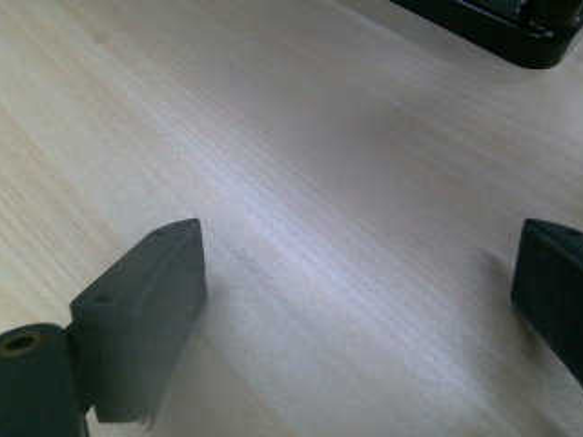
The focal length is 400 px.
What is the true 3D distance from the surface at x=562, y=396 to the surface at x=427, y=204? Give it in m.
I get 0.057 metres.

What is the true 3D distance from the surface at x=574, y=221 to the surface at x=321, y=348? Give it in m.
I get 0.080 metres.

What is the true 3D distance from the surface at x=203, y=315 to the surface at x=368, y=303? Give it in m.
I get 0.042 metres.

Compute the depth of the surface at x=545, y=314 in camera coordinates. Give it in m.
About 0.074 metres.

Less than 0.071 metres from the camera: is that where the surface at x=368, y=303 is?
No

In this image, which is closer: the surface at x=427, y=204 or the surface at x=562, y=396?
It looks like the surface at x=562, y=396 is nearer.

